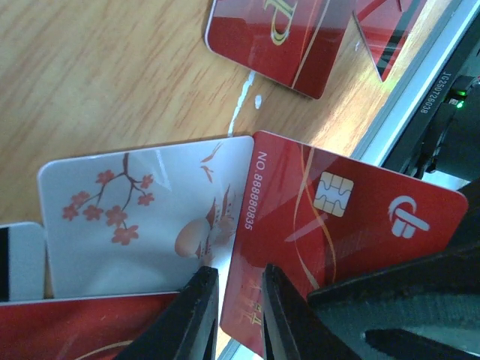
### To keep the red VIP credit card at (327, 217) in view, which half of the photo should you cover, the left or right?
left

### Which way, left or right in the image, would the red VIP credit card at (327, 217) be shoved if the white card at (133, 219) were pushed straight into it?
right

